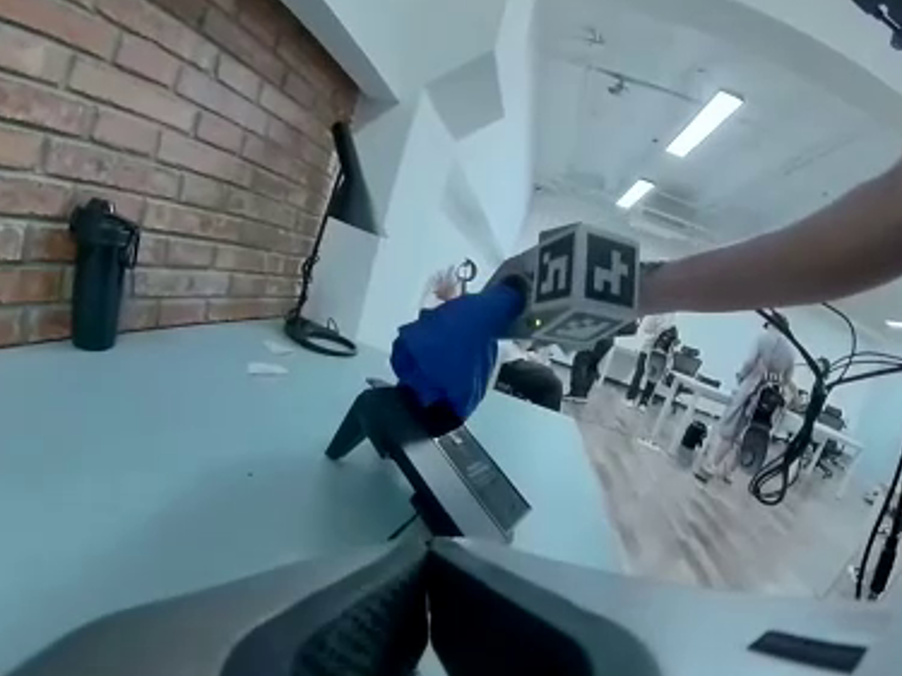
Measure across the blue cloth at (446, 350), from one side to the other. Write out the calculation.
Physical size ≈ 12.3 cm
Opposite edges: (423, 402), (471, 297)
Apparent size = sqrt((471 - 423)^2 + (402 - 297)^2) = 115 px
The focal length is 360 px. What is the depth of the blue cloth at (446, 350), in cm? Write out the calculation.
Distance = focal length * physical size / apparent size = 360 * 12.3 / 115 = 38.5 cm
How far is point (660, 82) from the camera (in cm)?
255.9
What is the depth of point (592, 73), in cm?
280.1
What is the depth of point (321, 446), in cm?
41.3
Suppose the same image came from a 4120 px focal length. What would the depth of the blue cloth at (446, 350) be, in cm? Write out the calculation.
Distance = focal length * physical size / apparent size = 4120 * 12.3 / 115 = 440.7 cm
